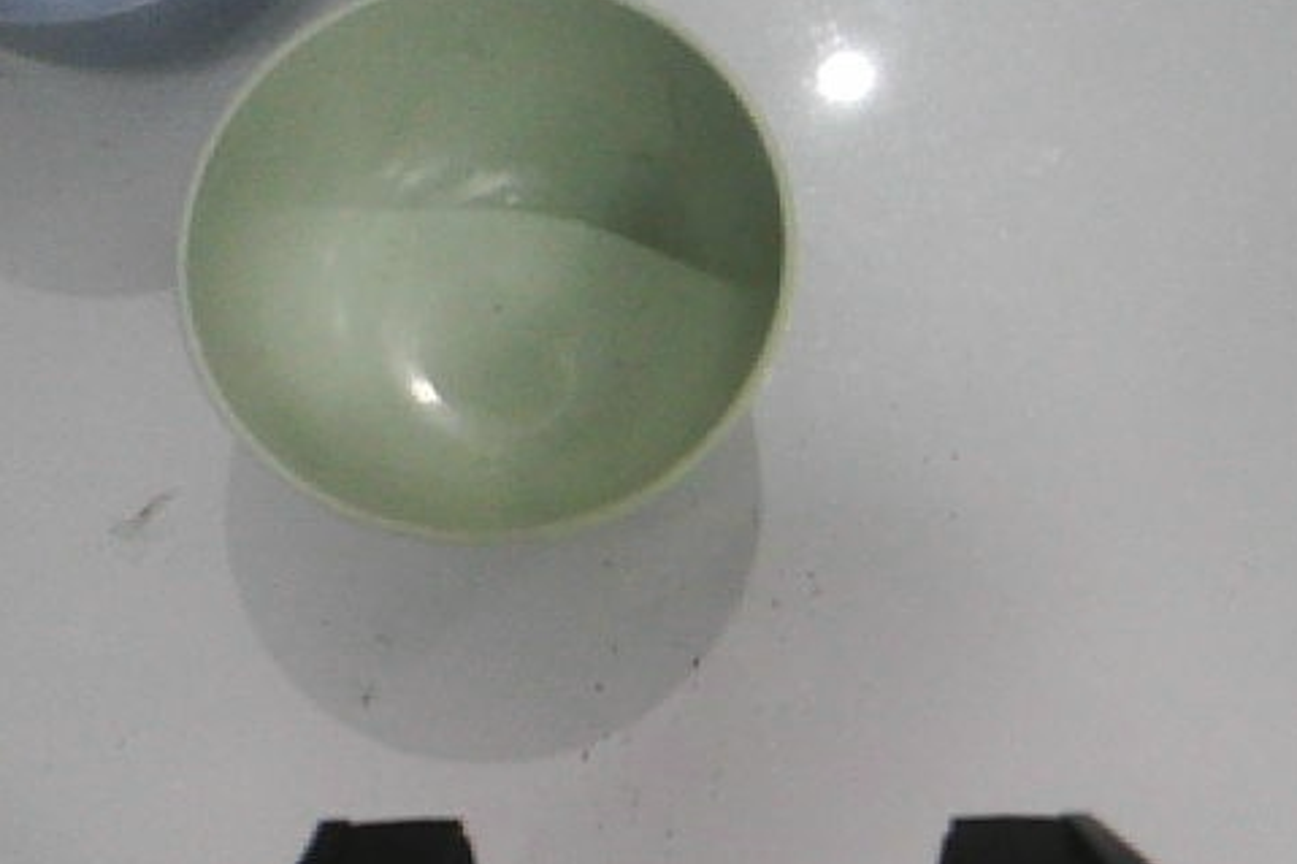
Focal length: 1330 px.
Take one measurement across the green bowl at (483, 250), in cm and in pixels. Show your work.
True span ≈ 12.9 cm
Edges: (182, 257), (786, 257)
Apparent span = 786 − 182 = 604 px
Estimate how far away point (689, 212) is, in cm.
31.8
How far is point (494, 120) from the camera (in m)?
0.324
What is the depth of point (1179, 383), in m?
0.342
